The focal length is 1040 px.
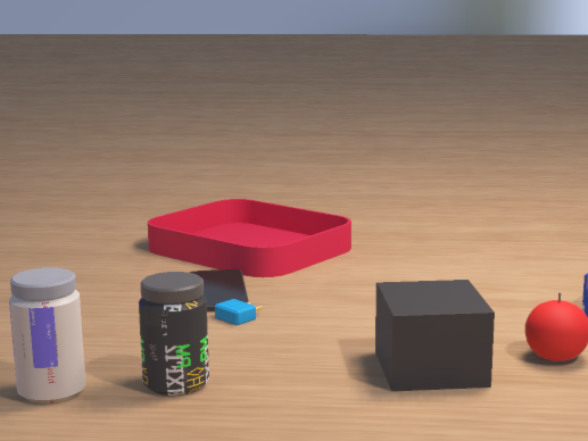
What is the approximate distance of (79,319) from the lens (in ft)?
3.109

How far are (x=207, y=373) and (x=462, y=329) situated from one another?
0.242m

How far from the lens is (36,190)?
183.0 centimetres

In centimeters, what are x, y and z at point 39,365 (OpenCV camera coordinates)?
(-22.8, 13.0, 93.0)

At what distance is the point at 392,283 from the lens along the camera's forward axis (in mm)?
1036

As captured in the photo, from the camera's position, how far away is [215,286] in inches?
49.29

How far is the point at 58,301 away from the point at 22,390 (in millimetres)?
93

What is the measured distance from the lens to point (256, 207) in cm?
155.9

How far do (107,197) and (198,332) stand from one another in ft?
2.839

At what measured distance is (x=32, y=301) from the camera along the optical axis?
3.019ft

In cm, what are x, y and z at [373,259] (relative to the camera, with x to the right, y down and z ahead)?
(10.7, 5.3, 138.9)

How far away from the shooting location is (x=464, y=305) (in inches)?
38.13

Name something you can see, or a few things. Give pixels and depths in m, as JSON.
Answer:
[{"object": "tray", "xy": [250, 231], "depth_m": 1.529}, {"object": "jar", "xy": [173, 333], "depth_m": 0.938}, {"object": "charger", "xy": [235, 311], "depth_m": 1.138}]

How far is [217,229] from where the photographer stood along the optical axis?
1.544m
